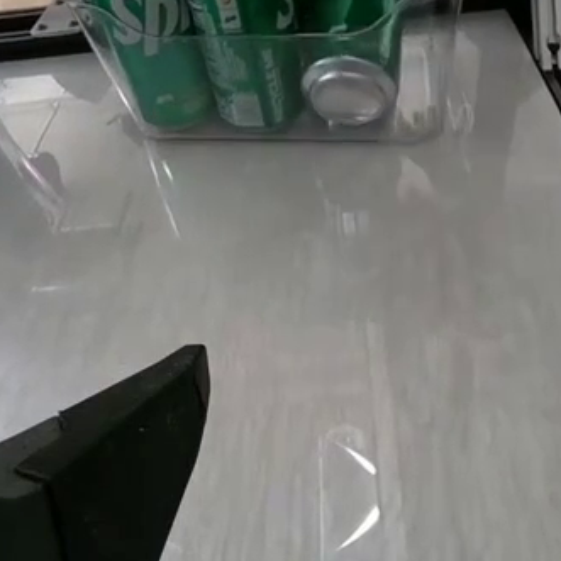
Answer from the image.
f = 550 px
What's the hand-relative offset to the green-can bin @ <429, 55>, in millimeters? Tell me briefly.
I'd say 44 millimetres to the right, 72 millimetres up and 297 millimetres forward.
